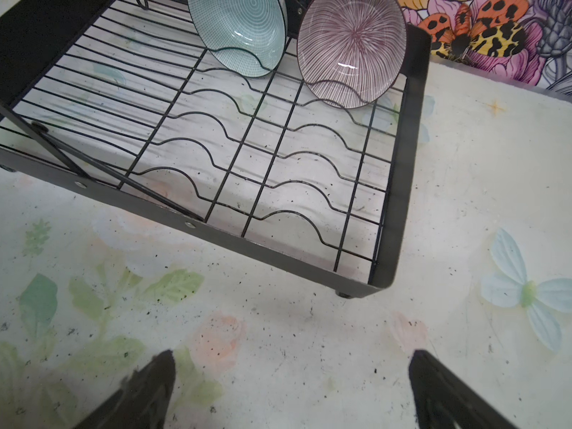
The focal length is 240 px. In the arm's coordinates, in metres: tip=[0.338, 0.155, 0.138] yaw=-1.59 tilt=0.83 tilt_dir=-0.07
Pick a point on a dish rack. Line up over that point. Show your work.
Dish rack: at (100, 103)
Where the gripper would land: (283, 342)
Gap right in the image ≈ -0.217 m
Gap up in the image ≈ 0.244 m
Image right, in the arm's axes = (cos(yaw), sin(yaw)) = (cos(-1.59), sin(-1.59)) = (-0.019, -1.000)
Image up, in the arm's axes = (-sin(yaw), cos(yaw)) = (1.000, -0.019)
Move = gap right × image right + gap up × image up = -0.217 × (-0.019, -1.000) + 0.244 × (1.000, -0.019) = (0.248, 0.212) m
Goal = tip + move = (0.338, 0.155) + (0.248, 0.212) = (0.586, 0.367) m
Length of the move = √(0.248² + 0.212²) = 0.326 m
Lined up before moving (within 0.02 m)? 0.326 ≥ 0.02, so no
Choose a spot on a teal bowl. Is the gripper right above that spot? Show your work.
Teal bowl: at (241, 29)
Where the gripper would land: (283, 342)
Gap right in the image ≈ -0.054 m
Gap up in the image ≈ 0.328 m
Image right, in the arm's axes = (cos(yaw), sin(yaw)) = (cos(-1.59), sin(-1.59)) = (-0.019, -1.000)
Image up, in the arm's axes = (-sin(yaw), cos(yaw)) = (1.000, -0.019)
Move = gap right × image right + gap up × image up = -0.054 × (-0.019, -1.000) + 0.328 × (1.000, -0.019) = (0.329, 0.048) m
Goal = tip + move = (0.338, 0.155) + (0.329, 0.048) = (0.667, 0.203) m
Length of the move = √(0.329² + 0.048²) = 0.332 m
Lined up (within 0.02 m)? 0.332 ≥ 0.02, so no
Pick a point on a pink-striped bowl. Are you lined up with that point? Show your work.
Pink-striped bowl: at (353, 33)
Where the gripper would land: (283, 342)
Gap right in the image ≈ 0.078 m
Gap up in the image ≈ 0.309 m
Image right, in the arm's axes = (cos(yaw), sin(yaw)) = (cos(-1.59), sin(-1.59)) = (-0.019, -1.000)
Image up, in the arm's axes = (-sin(yaw), cos(yaw)) = (1.000, -0.019)
Move = gap right × image right + gap up × image up = 0.078 × (-0.019, -1.000) + 0.309 × (1.000, -0.019) = (0.308, -0.084) m
Goal = tip + move = (0.338, 0.155) + (0.308, -0.084) = (0.646, 0.071) m
Length of the move = √(0.308² + (-0.084)²) = 0.319 m
Lined up (within 0.02 m)? 0.319 ≥ 0.02, so no
